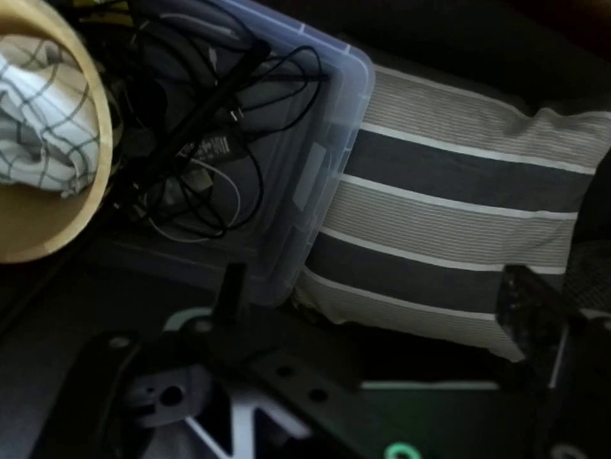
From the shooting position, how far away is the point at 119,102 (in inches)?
25.30

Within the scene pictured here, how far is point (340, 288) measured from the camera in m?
0.722

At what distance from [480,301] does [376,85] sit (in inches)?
13.87

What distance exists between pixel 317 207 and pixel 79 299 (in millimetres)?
343

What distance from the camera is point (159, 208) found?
0.740 m

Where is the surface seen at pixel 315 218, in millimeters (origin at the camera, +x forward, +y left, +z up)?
(693, -14, 17)

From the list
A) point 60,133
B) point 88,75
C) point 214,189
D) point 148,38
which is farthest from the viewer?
point 214,189

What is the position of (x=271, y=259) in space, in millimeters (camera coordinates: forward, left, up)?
(761, 56, -48)

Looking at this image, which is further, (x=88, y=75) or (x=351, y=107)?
(x=351, y=107)

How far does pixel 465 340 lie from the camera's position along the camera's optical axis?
0.749 metres

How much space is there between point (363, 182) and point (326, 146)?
8.0cm

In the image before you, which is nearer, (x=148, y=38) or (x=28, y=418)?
(x=28, y=418)

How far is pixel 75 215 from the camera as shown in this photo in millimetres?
528

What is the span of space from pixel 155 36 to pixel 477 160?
48.6 centimetres

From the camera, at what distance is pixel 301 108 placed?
73.4 centimetres

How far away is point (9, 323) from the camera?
0.478 metres

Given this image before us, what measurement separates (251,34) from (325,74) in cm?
12.5

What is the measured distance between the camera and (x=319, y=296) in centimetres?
73.8

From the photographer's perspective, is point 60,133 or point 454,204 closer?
point 60,133

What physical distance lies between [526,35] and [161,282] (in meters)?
0.707

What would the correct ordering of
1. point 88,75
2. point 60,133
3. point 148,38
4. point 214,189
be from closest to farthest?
point 88,75 → point 60,133 → point 148,38 → point 214,189

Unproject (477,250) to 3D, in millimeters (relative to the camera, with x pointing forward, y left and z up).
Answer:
(687, -247, -30)

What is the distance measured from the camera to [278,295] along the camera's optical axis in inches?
28.06
